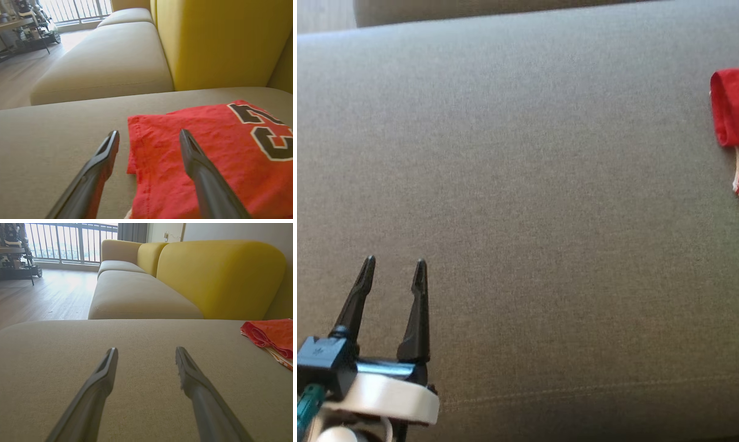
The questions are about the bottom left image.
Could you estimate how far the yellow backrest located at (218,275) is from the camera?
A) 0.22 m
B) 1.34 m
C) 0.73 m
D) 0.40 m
C

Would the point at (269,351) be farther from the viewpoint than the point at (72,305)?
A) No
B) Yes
A

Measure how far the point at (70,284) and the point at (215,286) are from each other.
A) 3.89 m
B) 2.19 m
B

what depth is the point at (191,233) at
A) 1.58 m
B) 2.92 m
A

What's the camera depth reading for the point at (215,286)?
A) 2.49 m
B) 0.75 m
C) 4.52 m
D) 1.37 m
B

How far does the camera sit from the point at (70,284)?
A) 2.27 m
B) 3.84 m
A

